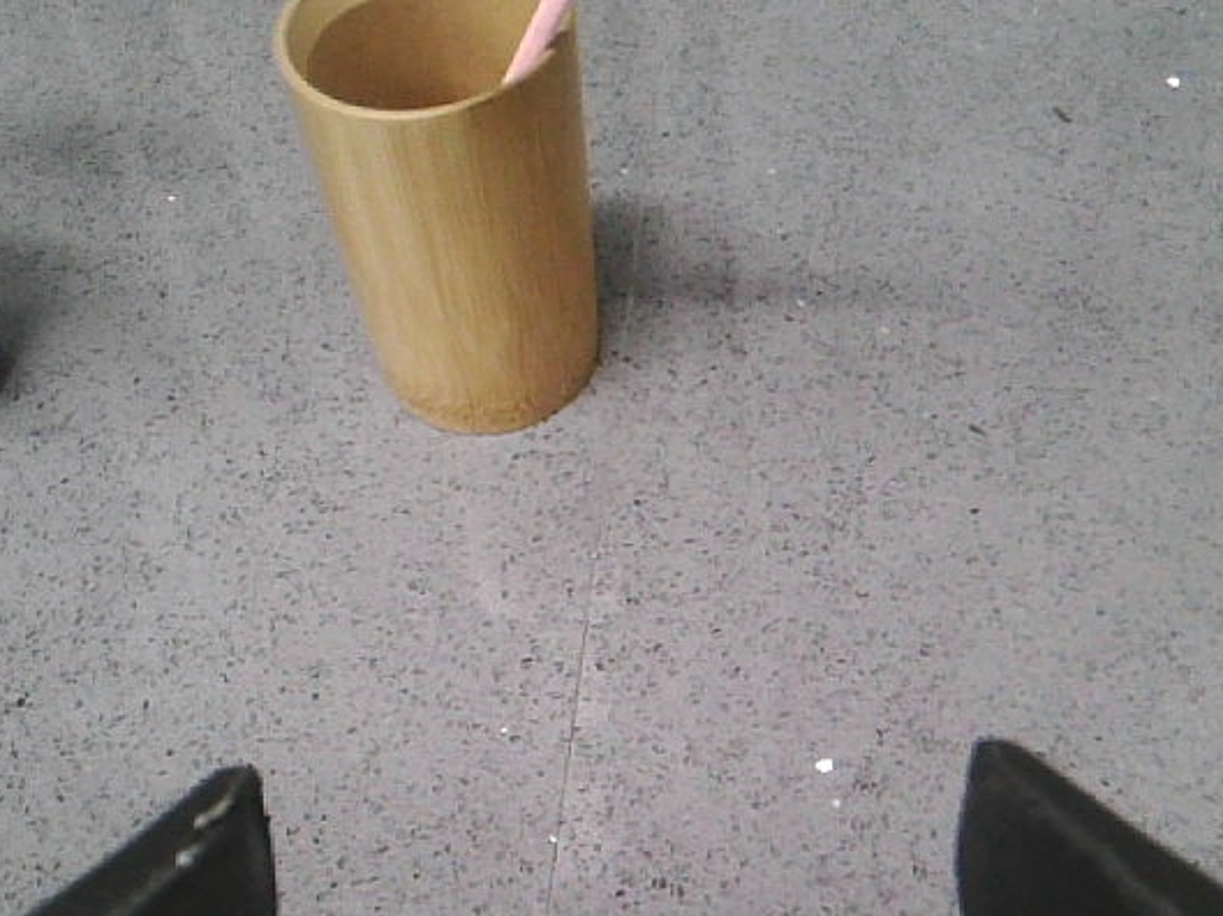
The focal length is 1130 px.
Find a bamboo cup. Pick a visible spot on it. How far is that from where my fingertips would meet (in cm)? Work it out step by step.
Where the fingertips would meet: pixel (629, 838), depth: about 11.7 cm
Bamboo cup: pixel (454, 172), depth: about 29.2 cm
Ahead = object depth - fingertip depth = 29.2 - 11.7 = 17.5 cm
Right of the fingertips: about -4.4 cm
Down from the fingertips: about -12.4 cm
Total distance = sqrt(ahead^2 + right^2 + down^2) = sqrt(17.5^2 + (-4.4)^2 + (-12.4)^2) = 21.9 cm
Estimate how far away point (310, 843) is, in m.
0.314
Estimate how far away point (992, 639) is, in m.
0.337
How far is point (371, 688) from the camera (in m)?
0.339
